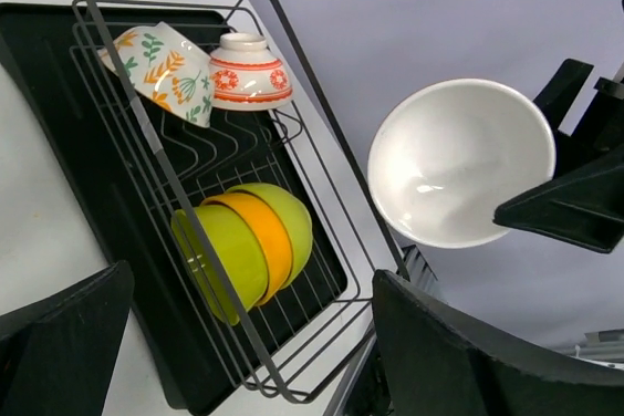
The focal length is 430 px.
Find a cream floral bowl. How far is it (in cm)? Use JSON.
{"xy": [165, 64], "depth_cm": 35.8}
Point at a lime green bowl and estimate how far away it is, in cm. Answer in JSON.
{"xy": [286, 205], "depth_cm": 39.7}
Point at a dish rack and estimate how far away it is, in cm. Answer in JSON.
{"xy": [170, 173], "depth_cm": 33.0}
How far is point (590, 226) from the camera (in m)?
0.280
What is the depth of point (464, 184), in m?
0.298
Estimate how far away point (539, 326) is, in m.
0.817
